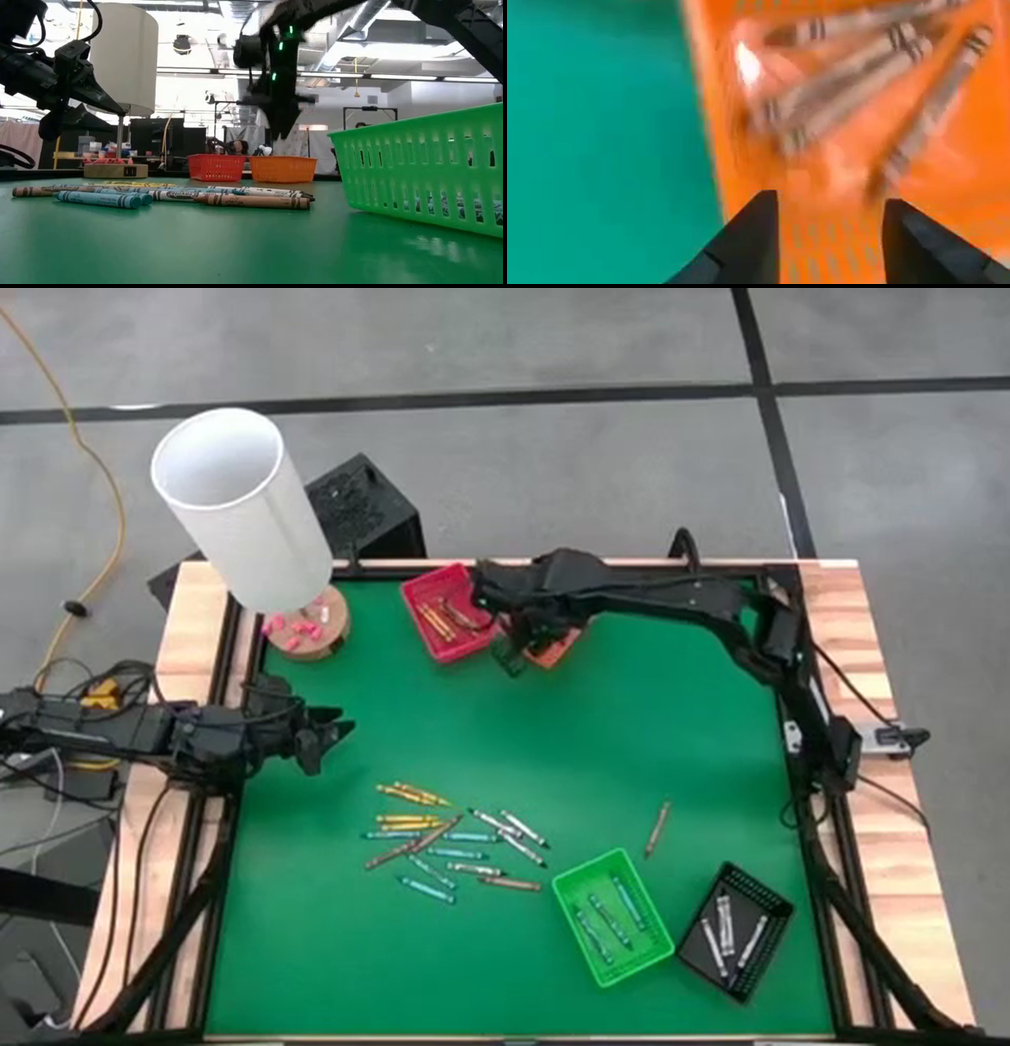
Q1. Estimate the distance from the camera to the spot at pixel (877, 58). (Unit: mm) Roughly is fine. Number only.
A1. 191

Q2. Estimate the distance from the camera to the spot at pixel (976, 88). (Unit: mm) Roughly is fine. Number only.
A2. 195

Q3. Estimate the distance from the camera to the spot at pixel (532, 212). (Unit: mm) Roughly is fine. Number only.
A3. 190

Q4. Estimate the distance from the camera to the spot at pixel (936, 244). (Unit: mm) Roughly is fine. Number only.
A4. 80

